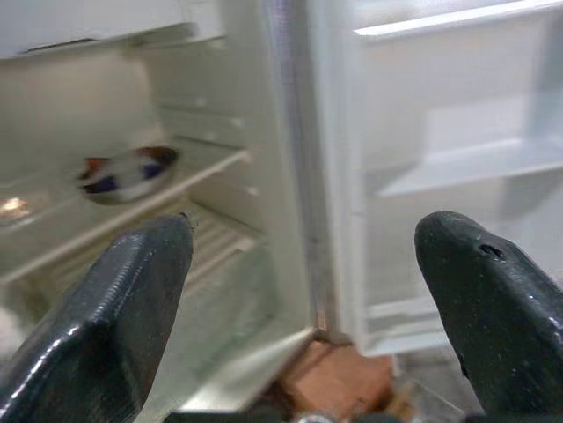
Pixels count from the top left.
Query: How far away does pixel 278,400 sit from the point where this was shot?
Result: about 85cm
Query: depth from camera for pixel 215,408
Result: about 66cm
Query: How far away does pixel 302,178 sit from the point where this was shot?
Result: about 56cm
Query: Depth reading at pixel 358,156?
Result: about 45cm
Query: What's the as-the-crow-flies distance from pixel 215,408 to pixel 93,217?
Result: about 42cm
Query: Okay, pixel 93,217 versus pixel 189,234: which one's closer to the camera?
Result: pixel 189,234
